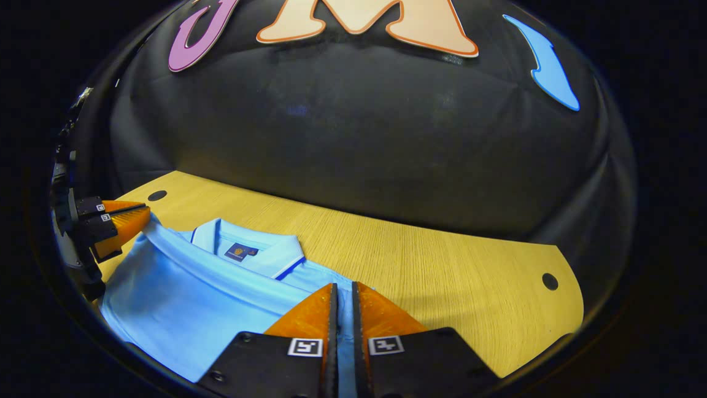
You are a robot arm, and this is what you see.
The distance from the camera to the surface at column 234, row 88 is 25 centimetres.
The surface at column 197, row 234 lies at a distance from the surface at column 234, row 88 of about 30 centimetres.
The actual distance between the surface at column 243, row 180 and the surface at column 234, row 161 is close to 5 centimetres.
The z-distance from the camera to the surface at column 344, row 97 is 26 centimetres.
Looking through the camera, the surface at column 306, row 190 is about 36 centimetres away.
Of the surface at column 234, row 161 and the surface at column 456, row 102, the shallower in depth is the surface at column 456, row 102.
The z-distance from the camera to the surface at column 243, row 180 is 38 centimetres.
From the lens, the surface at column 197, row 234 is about 22 centimetres away.
